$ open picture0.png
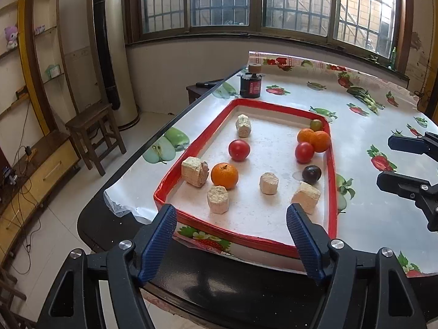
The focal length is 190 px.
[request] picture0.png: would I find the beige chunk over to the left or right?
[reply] Right.
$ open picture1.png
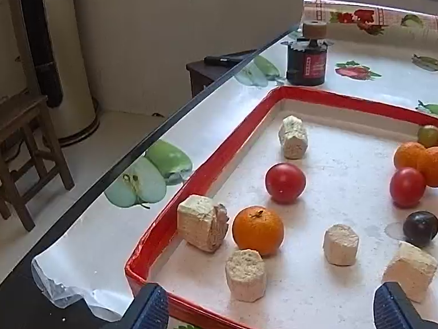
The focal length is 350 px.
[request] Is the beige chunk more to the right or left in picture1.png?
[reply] Right.
